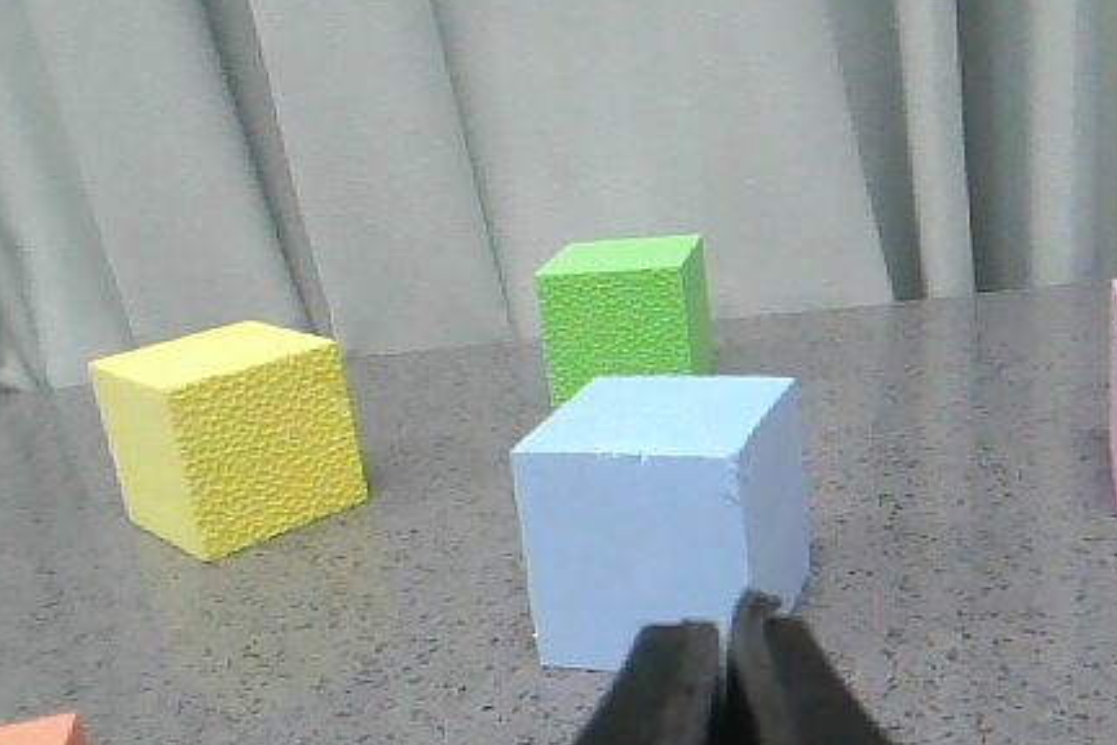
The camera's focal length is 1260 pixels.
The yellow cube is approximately 8cm in width.
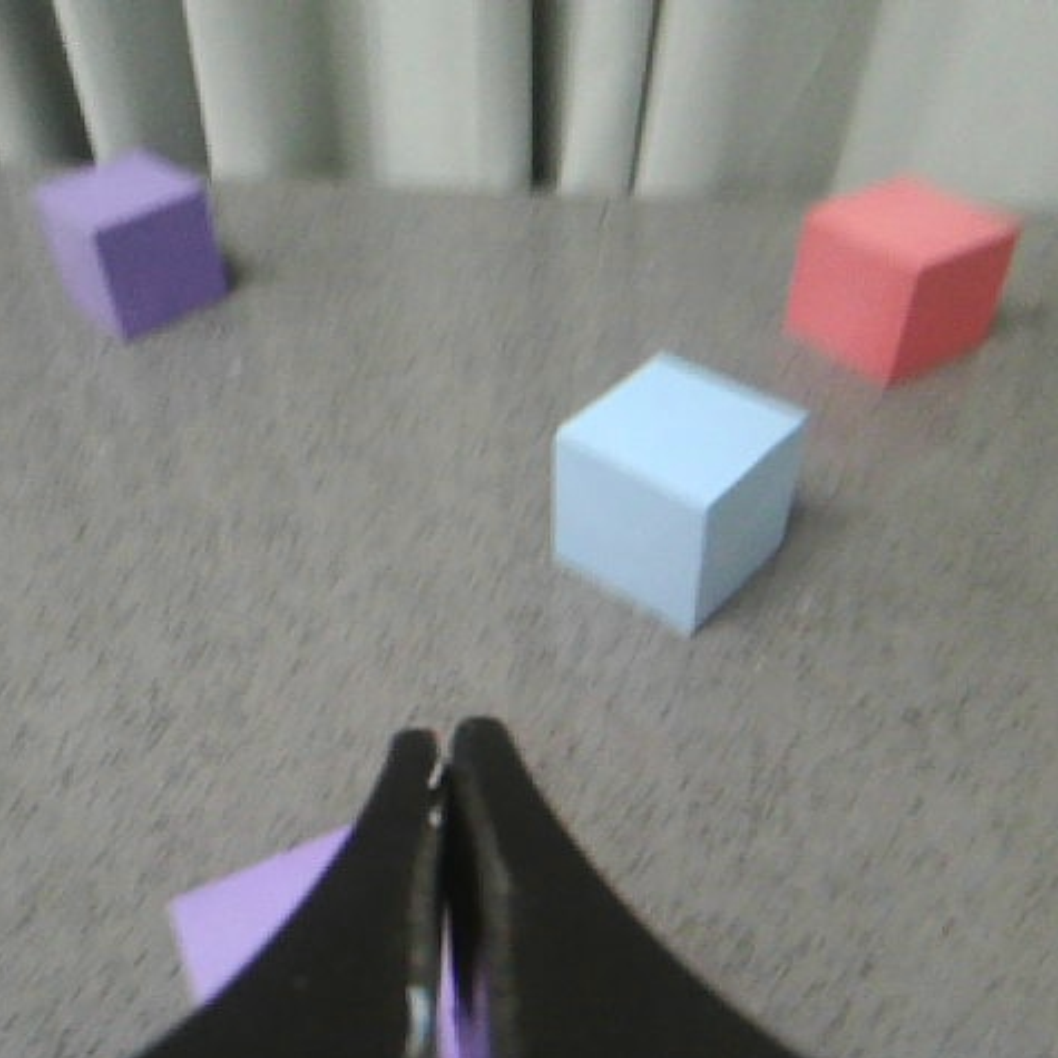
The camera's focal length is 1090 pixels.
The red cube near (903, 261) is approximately 9cm in width.
